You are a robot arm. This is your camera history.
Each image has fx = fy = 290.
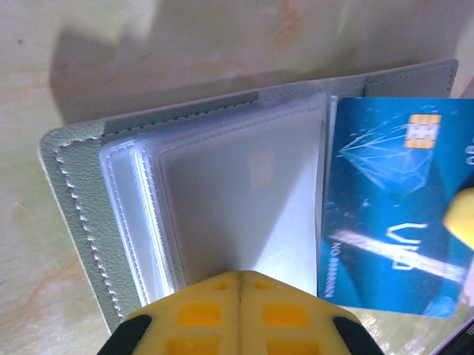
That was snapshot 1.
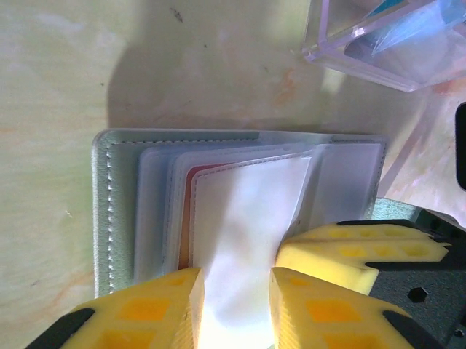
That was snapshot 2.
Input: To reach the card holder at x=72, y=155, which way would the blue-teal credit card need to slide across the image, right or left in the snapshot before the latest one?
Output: left
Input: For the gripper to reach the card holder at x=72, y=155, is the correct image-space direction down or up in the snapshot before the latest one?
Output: up
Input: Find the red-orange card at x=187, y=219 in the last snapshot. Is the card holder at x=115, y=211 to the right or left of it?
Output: left
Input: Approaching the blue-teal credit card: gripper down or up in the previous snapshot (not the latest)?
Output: up
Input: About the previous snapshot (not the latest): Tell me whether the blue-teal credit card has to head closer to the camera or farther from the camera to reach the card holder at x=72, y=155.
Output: closer
